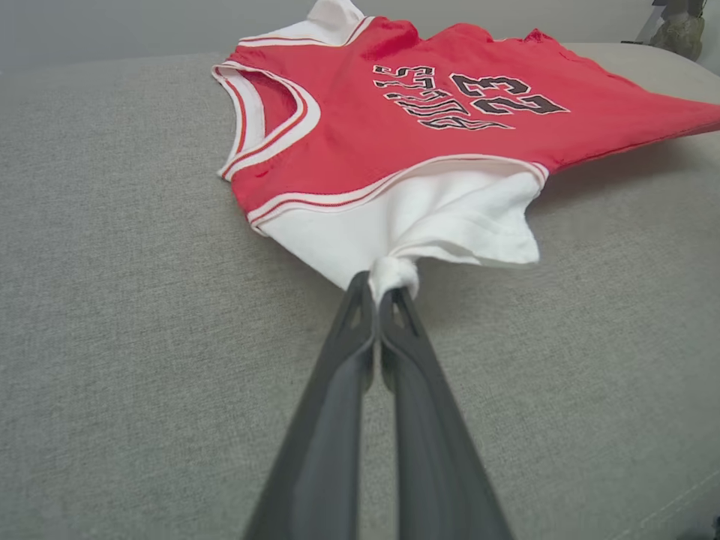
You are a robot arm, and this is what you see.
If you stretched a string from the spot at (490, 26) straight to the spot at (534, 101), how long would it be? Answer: approx. 436 mm
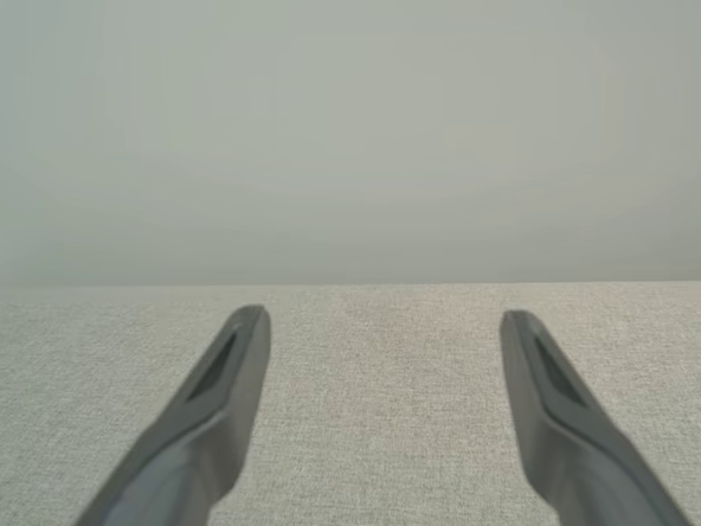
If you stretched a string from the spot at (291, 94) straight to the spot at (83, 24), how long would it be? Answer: approx. 239 mm
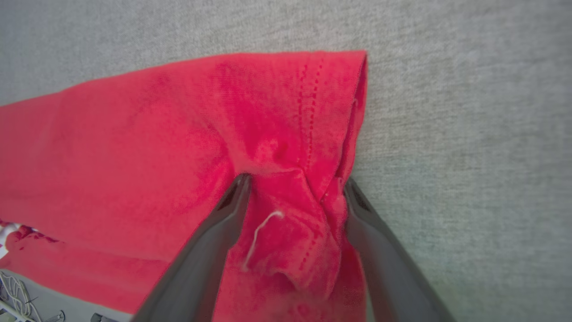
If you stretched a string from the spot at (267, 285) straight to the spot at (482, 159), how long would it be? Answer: approx. 103 mm
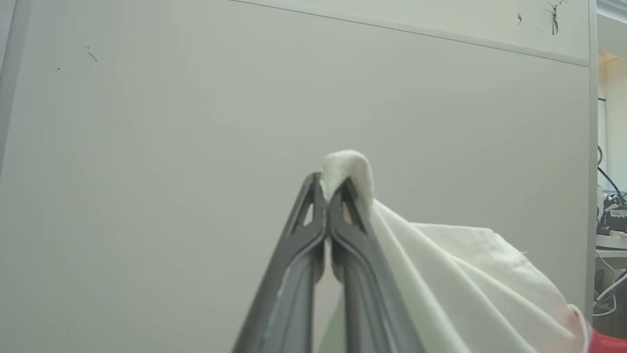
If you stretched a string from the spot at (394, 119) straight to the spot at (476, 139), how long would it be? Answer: approx. 172 mm
